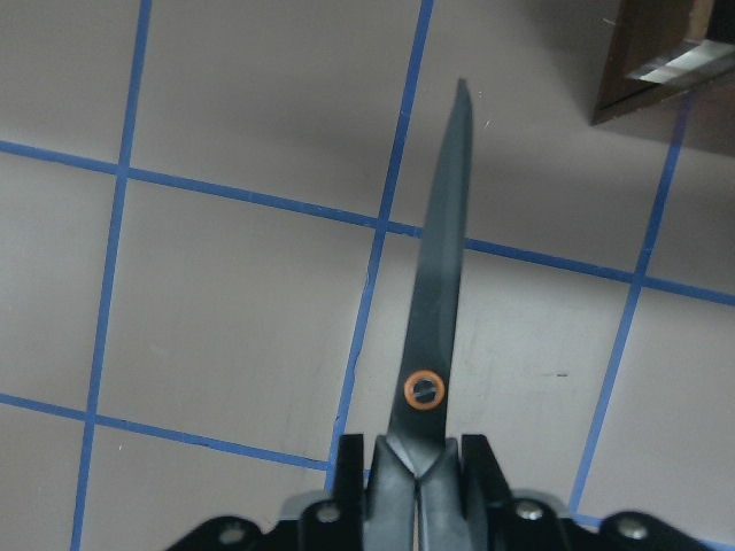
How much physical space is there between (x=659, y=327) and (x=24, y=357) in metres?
0.602

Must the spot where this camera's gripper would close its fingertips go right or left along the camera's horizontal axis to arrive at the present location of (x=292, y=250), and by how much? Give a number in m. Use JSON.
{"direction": "left", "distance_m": 0.086}

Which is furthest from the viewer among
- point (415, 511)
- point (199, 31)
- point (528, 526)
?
point (199, 31)

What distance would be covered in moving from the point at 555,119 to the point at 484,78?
2.84 inches

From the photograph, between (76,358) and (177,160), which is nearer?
(177,160)

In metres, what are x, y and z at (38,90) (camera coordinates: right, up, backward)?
(-0.299, 0.165, -0.473)

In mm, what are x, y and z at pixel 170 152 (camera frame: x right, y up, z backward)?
(-182, 110, -478)

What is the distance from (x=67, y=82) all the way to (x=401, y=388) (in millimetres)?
474

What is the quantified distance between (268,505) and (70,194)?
35.1cm

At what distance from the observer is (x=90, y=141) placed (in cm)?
47.9

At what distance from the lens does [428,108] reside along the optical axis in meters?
0.466

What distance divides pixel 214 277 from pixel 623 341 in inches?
15.13

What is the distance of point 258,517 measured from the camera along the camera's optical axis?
52.9 cm

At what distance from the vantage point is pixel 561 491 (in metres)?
0.517

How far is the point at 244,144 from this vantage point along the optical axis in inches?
18.72

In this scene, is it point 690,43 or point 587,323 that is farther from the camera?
point 587,323

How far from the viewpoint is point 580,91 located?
0.461 m

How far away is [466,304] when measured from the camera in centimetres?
49.1

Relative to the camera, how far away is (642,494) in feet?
1.688

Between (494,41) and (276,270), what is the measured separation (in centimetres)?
27.8

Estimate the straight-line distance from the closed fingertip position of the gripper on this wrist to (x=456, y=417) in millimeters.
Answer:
363

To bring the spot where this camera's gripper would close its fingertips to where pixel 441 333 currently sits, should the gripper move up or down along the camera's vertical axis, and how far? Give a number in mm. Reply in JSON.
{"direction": "up", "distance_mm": 42}

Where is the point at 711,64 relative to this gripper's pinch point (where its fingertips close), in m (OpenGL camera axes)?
(0.183, 0.179, -0.144)

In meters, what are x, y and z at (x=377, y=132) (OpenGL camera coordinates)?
(0.004, 0.126, -0.471)

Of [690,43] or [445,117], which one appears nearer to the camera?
[690,43]

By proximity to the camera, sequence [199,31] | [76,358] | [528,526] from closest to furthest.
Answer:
[528,526], [199,31], [76,358]

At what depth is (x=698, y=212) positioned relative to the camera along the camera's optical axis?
1.551 ft
